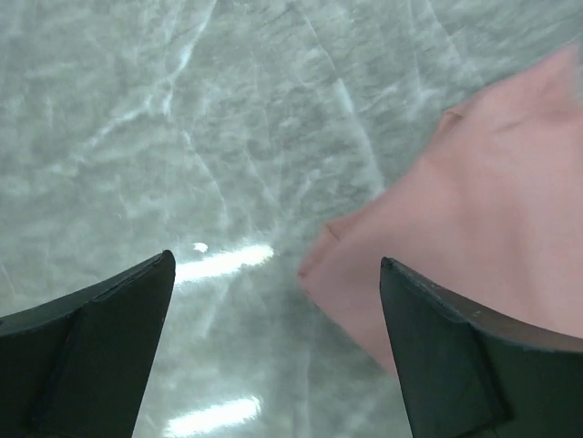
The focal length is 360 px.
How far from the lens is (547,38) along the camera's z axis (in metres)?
0.294

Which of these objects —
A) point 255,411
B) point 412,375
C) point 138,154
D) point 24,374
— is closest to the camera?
point 24,374

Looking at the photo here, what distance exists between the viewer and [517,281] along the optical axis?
26.5 centimetres

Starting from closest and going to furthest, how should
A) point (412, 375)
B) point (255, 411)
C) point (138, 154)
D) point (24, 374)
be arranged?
point (24, 374), point (412, 375), point (255, 411), point (138, 154)

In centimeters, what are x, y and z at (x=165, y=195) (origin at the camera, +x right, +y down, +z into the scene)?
(-9.7, -2.0, 27.7)

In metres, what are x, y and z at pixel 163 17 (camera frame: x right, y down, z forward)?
(-0.106, -0.170, 0.295)

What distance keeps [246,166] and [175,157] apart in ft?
0.186

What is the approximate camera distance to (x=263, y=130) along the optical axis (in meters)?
0.283

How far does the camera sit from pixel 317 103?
0.939 feet

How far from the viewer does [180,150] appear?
0.281m

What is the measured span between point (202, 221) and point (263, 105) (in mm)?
104

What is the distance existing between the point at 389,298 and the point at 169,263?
0.087 metres

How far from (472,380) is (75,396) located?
89 millimetres

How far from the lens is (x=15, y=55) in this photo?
29.0cm

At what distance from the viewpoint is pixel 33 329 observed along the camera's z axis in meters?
0.070

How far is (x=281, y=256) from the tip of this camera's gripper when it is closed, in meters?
0.122

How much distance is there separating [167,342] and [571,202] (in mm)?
328

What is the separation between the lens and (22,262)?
0.885 feet

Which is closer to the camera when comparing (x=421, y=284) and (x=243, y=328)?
(x=421, y=284)

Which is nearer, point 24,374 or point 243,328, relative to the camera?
point 24,374

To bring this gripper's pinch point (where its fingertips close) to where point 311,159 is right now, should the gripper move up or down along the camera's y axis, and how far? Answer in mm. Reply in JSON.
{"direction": "up", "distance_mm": 66}

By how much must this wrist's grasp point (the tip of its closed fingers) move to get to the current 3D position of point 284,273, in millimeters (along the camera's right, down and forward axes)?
(2, 21, 121)

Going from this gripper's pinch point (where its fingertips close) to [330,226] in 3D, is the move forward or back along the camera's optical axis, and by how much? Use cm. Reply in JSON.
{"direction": "forward", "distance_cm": 12.5}

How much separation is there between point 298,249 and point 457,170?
0.137 meters

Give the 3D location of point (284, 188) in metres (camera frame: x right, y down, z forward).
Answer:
(-0.004, -0.026, 0.278)

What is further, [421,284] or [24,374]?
[421,284]

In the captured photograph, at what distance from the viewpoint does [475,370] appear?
0.072 meters
